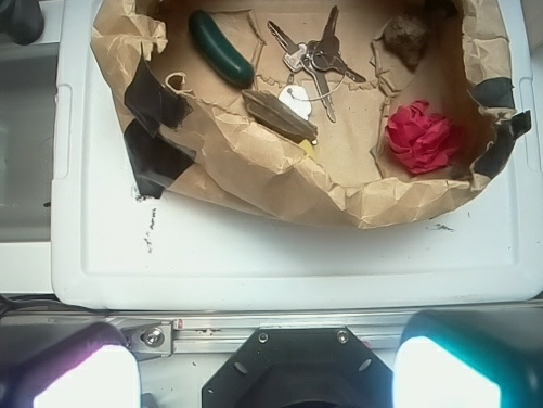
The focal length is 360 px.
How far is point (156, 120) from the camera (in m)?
0.20
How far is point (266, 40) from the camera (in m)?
0.30
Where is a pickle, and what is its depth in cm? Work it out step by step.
Position in the image: (221, 48)
Edges: (190, 16), (249, 86)
Size in pixels = √((249 - 190)² + (86 - 16)²) = 92 px
Real size ≈ 7.5 cm
Depth = focal length · real size / size in pixels = 360 · 7.5 / 92 = 29.3 cm
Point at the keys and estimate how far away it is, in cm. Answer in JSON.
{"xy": [313, 59], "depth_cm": 29.6}
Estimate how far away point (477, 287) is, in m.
0.28
